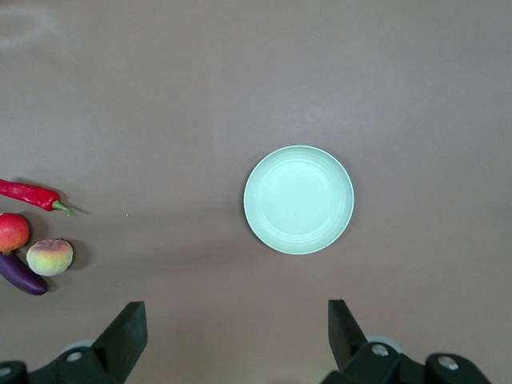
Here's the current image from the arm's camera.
Operator: Let's figure out how wide the pale green plate at pixel column 299, row 191 is.
Robot: 22.1 centimeters
Operator: Camera distance of the peach at pixel column 50, row 256?
Robot: 61.2 centimeters
